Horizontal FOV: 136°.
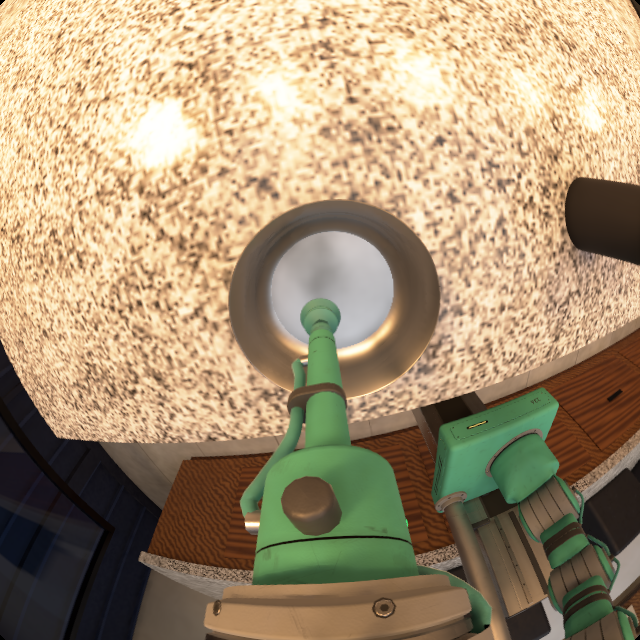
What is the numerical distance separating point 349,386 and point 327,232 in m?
0.15

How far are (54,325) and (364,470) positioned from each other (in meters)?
0.49

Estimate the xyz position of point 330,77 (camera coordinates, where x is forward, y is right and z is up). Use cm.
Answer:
(18.9, 1.0, 23.7)

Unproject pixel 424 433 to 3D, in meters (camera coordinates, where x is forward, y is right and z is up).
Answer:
(0.917, 0.398, -0.432)

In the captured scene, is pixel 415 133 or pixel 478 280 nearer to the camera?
pixel 415 133

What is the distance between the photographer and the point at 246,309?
23.9cm

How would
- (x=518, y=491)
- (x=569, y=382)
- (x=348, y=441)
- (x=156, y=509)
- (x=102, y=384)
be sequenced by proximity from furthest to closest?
1. (x=156, y=509)
2. (x=569, y=382)
3. (x=518, y=491)
4. (x=102, y=384)
5. (x=348, y=441)

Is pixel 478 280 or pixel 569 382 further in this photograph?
pixel 569 382

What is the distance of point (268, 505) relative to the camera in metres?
0.06

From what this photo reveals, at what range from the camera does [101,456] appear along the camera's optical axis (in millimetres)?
1675

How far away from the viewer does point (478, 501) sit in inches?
21.17

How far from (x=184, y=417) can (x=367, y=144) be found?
414 millimetres

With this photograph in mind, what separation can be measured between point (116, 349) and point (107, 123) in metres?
0.30

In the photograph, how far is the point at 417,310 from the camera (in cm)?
24.6

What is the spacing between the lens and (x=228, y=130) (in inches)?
8.22

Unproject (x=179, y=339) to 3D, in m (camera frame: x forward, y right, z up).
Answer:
(0.294, -0.169, -0.023)

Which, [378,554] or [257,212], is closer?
[378,554]

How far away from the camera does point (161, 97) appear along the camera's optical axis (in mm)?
184

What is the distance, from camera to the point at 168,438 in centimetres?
36.4

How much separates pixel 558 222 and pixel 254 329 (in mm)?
401

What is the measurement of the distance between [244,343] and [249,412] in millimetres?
149

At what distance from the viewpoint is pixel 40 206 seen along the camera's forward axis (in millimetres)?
211

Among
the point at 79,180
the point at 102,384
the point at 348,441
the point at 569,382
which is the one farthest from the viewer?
the point at 569,382
